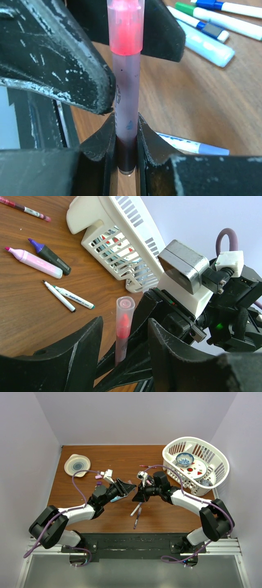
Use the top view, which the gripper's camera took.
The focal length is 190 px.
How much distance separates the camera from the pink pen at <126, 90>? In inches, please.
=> 3.1 inches
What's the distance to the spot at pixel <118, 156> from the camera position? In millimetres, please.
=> 102 millimetres
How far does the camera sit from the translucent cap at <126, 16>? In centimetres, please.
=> 6.1 centimetres
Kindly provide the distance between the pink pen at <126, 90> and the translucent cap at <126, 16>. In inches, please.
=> 1.2 inches
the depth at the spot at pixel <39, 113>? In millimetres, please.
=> 375 millimetres
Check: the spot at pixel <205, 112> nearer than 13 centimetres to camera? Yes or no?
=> no
